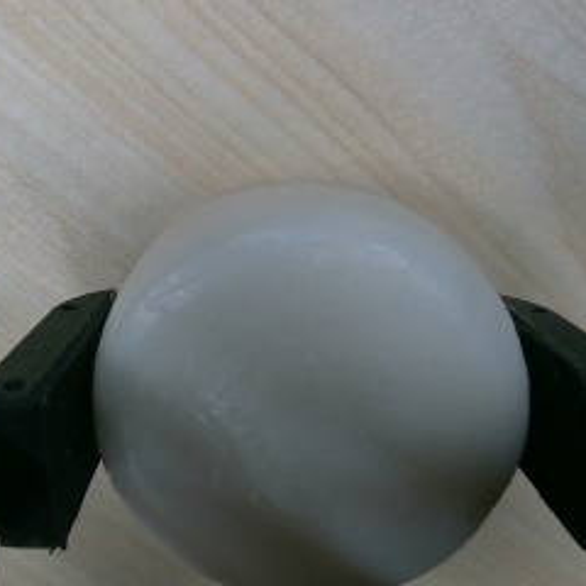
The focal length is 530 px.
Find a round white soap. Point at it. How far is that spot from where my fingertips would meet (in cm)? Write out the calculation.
Where the fingertips would meet: at (292, 323), depth ≈ 11.2 cm
Round white soap: at (311, 391), depth ≈ 6.8 cm
Forward = object depth - fingertip depth = 6.8 - 11.2 = -4.4 cm
Right of the fingertips ≈ -0.1 cm
Down from the fingertips ≈ 0.6 cm
Straight-line distance = √(forward² + right² + down²) = √((-4.4)² + (-0.1)² + 0.6²) = 4.4 cm
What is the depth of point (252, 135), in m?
0.097
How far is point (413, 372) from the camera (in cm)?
6.8
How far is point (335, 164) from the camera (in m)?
0.098
